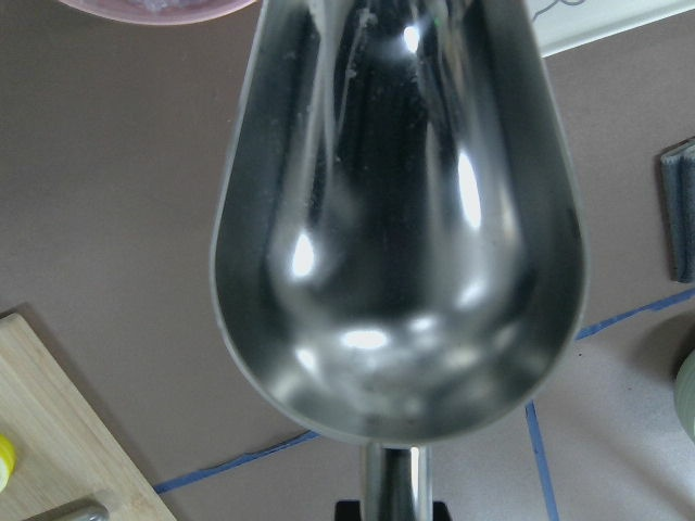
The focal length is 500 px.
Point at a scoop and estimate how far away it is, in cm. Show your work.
Position in the image: (424, 129)
Endpoints: (213, 260), (584, 260)
Apparent size = 584 - 213 = 371 px
True size ≈ 11.7 cm
Depth = focal length * true size / apparent size = 500 * 11.7 / 371 = 15.8 cm
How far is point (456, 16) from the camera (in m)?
0.154
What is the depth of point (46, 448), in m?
0.385
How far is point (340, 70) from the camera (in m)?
0.155
